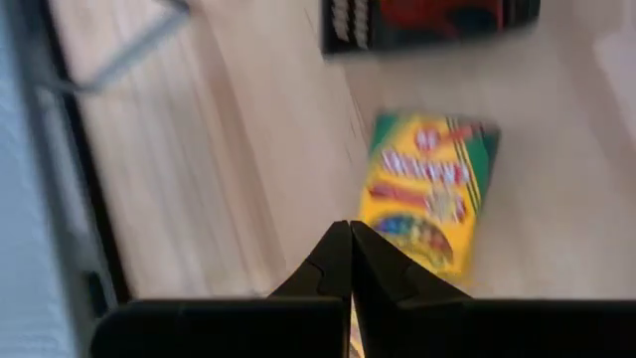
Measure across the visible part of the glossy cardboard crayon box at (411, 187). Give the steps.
Physical size ≈ 7.2 cm
Opposite edges: (366, 178), (481, 203)
Size in pixels = sqrt((481 - 366)^2 + (203 - 178)^2) = 118 px
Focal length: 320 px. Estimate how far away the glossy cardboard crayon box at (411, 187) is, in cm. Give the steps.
Distance = focal length * physical size / size in pixels = 320 * 7.2 / 118 = 19.5 cm
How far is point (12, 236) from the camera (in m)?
0.212
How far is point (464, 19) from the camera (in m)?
0.205
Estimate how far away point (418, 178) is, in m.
0.203
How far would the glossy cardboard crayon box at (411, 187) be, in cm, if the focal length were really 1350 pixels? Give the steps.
Distance = focal length * physical size / size in pixels = 1350 * 7.2 / 118 = 82.4 cm
